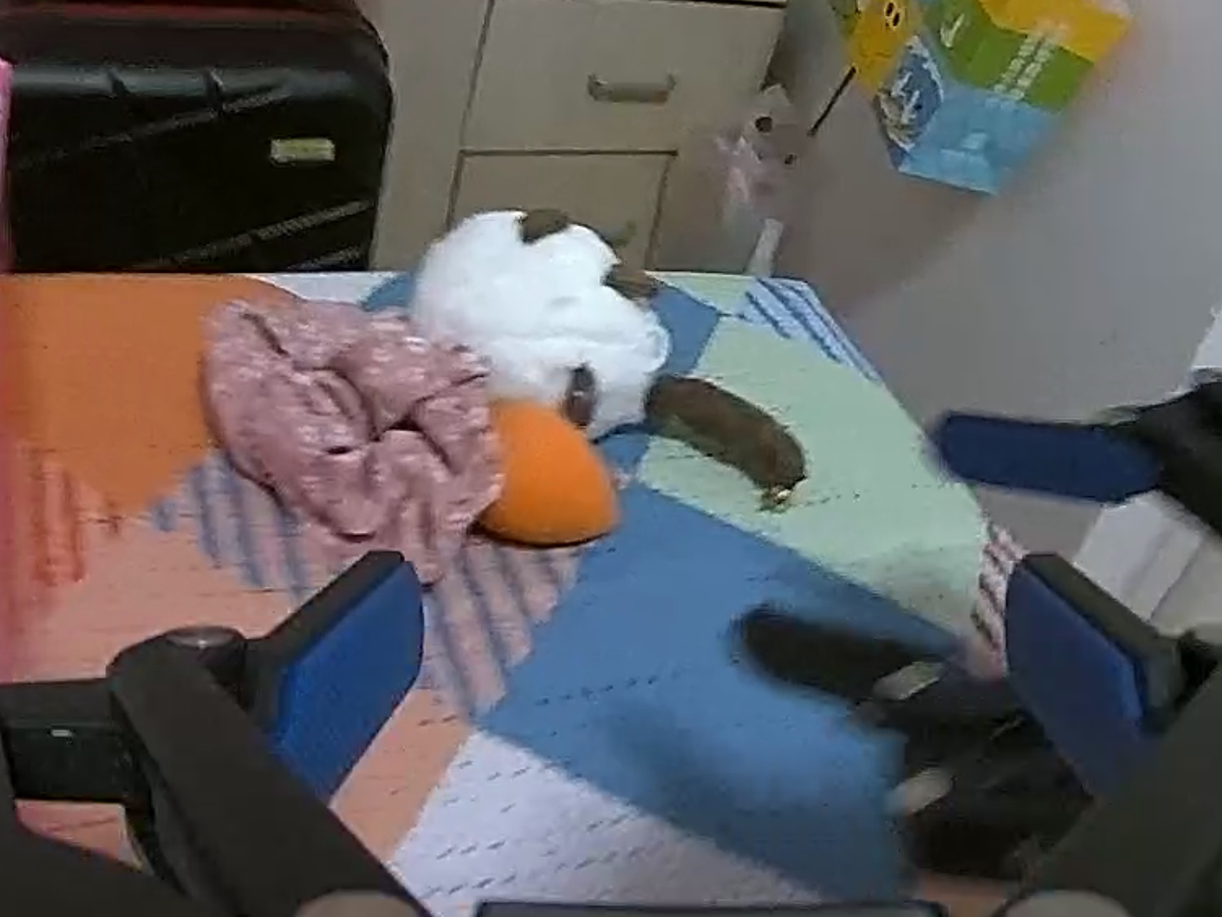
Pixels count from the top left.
width (the pink floral cloth at (361, 420))	6.6cm
distance from camera to the colourful bag at (966, 38)	90.0cm
the pink floral cloth at (361, 420) camera depth	34.5cm
true distance the black suitcase at (181, 134) to the pink floral cloth at (361, 420)	58.6cm
